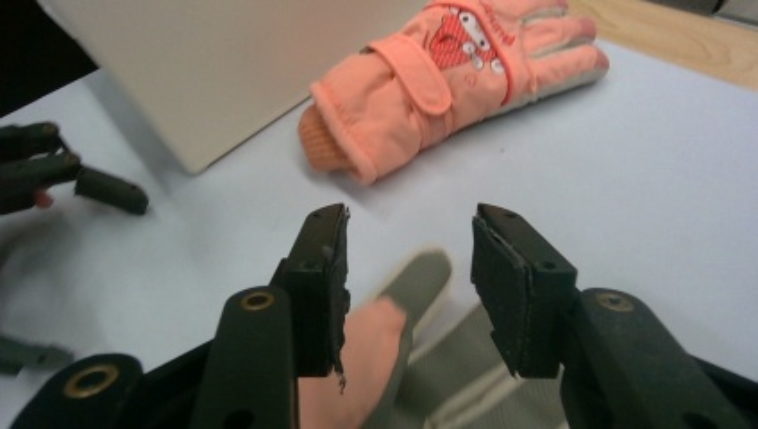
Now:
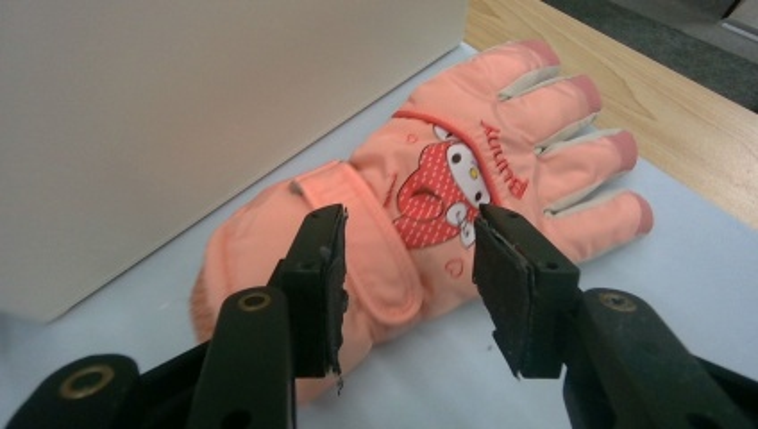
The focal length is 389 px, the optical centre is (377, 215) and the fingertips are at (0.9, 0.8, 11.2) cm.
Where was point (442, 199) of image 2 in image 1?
[458, 40]
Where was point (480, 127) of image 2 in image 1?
[479, 5]
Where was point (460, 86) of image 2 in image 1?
out of view
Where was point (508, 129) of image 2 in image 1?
[499, 7]
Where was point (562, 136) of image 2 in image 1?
[537, 15]
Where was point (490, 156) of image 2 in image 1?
[488, 21]
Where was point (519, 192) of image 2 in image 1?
[509, 42]
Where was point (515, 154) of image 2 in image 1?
[505, 22]
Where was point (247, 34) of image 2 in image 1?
out of view
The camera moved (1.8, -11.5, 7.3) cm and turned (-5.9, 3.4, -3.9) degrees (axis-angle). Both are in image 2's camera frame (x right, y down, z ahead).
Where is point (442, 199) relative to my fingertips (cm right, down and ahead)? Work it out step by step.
Same point in image 1: (458, 40)
Lens distortion: small
With the camera's turn undone = (458, 40) rotated by (5.9, -3.4, 3.9) degrees = (451, -3)
Shift in y = -3 - 199 = -202 px
Pixels from centre = -3 - 215 = -218 px
Depth = (focal length * move down - pixels from centre * move ahead) / shift = (389 * (-11.5) - (-218) * 7.3) / (-202) = (-4473.5 - (-1591.4)) / (-202) = -2882.1 / (-202) = 14.3 cm
Right of the camera = (x - centre x) * depth / focal length = (442 - 377) * 14.3 / 389 = 2.4 cm
Down from the camera = (y - centre y) * depth / focal length = (199 - 215) * 14.3 / 389 = -0.6 cm
Offset = (right, down, depth) - fingertips = (2.4, -0.6, 14.3) - (0.9, 0.8, 11.2) = (1.5, -1.4, 3.1) cm
Between the fingers? no
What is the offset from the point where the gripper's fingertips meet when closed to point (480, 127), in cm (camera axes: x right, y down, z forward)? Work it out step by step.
Same point in image 1: (479, 5)
Lens distortion: small
With the camera's turn undone = (479, 5) rotated by (5.9, -3.4, 3.9) degrees = (476, -39)
Shift in y = -39 - 127 = -166 px
Pixels from centre = -39 - 215 = -254 px
Depth = (focal length * move down - pixels from centre * move ahead) / shift = (389 * (-11.5) - (-254) * 7.3) / (-166) = (-4473.5 - (-1854.2)) / (-166) = -2619.3 / (-166) = 15.8 cm
Right of the camera = (x - centre x) * depth / focal length = (480 - 377) * 15.8 / 389 = 4.2 cm
Down from the camera = (y - centre y) * depth / focal length = (127 - 215) * 15.8 / 389 = -3.6 cm
Offset = (right, down, depth) - fingertips = (4.2, -3.6, 15.8) - (0.9, 0.8, 11.2) = (3.3, -4.4, 4.6) cm
Between the fingers? no
